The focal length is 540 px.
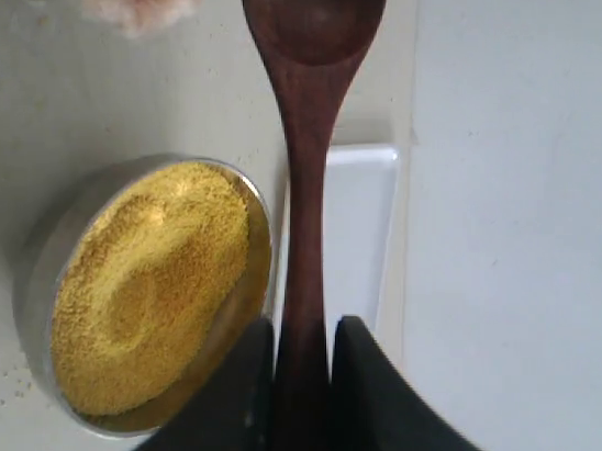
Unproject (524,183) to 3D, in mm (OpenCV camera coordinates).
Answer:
(221, -41, 535)

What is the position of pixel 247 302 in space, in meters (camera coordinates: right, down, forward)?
(-0.032, 0.046, 0.325)

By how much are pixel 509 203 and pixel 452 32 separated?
0.180 m

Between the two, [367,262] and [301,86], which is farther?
[367,262]

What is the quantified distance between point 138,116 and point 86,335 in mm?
120

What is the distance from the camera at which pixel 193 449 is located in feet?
0.228

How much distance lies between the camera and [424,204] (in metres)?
0.617

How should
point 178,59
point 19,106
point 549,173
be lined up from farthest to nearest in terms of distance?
point 549,173
point 178,59
point 19,106

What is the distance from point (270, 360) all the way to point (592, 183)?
1.589 feet

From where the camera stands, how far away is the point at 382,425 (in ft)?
0.250

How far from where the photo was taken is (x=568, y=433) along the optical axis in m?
0.609

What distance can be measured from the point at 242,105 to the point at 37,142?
0.459 feet

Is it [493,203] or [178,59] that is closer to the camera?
[178,59]

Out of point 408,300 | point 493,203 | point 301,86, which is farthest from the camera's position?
point 408,300

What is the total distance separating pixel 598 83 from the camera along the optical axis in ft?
1.512

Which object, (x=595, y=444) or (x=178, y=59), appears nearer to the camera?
(x=178, y=59)

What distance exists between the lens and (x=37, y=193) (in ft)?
0.851

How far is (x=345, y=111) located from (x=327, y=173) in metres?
0.057

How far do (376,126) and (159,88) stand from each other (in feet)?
0.879

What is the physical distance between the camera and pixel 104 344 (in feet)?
0.816

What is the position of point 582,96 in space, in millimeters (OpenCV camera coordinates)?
(246, -113, 472)

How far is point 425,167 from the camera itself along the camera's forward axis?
598mm

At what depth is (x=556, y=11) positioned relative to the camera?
461 mm
